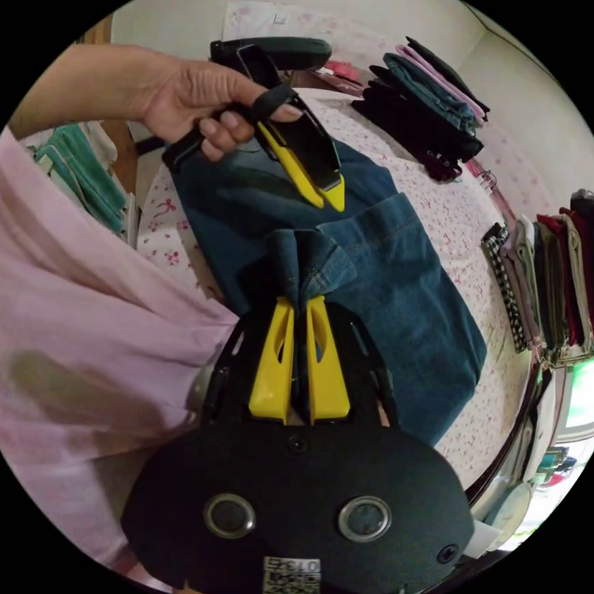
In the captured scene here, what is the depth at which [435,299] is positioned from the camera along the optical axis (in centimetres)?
22.8

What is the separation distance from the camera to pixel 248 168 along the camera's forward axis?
0.230 metres

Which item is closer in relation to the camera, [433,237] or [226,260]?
[226,260]

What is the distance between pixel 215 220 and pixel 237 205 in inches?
1.36

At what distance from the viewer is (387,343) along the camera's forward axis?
199mm

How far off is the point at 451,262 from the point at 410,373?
0.266 metres

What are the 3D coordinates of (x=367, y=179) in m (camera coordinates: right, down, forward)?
(0.116, -0.191, 0.262)

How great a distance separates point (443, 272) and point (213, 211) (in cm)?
33.3

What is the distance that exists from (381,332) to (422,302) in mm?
82

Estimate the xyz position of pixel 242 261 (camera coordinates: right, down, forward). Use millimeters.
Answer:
(-56, -37, 187)

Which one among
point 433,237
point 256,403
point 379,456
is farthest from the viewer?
point 433,237

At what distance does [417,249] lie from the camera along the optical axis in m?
0.233

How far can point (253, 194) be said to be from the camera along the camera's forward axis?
0.217 meters

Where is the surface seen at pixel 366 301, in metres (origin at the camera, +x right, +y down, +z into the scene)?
(0.079, 0.005, 0.205)

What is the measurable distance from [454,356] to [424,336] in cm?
7.4

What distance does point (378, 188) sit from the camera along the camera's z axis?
0.264 metres

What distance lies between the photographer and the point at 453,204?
39.5 cm

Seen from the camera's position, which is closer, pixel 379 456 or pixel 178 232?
pixel 379 456

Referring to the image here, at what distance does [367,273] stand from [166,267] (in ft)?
0.761

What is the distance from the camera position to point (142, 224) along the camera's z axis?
186 mm

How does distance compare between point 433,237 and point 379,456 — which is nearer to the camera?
point 379,456

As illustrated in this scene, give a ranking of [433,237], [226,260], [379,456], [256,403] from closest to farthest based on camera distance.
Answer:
[379,456] → [256,403] → [226,260] → [433,237]

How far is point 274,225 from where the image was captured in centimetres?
20.9
